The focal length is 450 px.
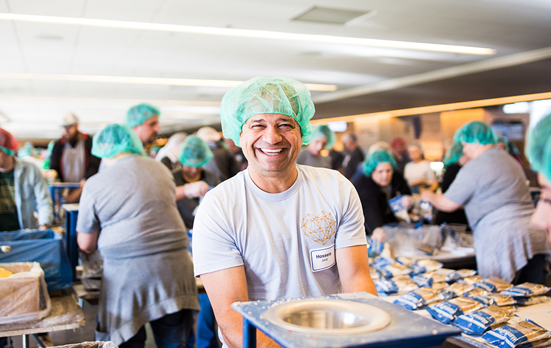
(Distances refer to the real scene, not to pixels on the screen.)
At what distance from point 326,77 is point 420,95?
2018 mm

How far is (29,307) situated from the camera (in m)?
2.05

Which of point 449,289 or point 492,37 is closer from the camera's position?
point 449,289

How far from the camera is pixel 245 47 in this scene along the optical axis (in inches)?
262

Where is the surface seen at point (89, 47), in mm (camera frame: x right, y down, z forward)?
(-2727, -1853, 6574)

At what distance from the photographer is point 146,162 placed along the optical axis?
8.05ft

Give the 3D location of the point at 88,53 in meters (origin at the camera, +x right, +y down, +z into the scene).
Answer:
(-2.90, -1.87, 6.94)

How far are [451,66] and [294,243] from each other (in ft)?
25.3

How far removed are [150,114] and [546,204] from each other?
2615 mm

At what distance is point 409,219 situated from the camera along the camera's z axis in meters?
3.60

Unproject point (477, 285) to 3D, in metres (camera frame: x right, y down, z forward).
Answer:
(1.13, 0.62, 2.50)

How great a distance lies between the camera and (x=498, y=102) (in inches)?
325

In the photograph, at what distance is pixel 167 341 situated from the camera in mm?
2480

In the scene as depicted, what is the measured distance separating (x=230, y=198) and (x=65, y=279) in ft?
5.02

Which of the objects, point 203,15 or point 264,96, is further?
point 203,15

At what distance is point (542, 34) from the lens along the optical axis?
6023 mm

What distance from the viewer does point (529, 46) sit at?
22.0 ft

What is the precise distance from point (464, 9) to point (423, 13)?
1.41ft

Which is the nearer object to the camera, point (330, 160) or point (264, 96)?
point (264, 96)

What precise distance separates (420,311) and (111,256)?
1.59 metres

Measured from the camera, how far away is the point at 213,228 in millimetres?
1360

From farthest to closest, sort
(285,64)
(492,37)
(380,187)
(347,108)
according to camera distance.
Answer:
(347,108) > (285,64) > (492,37) > (380,187)

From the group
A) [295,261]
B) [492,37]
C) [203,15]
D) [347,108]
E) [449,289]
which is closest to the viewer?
[295,261]
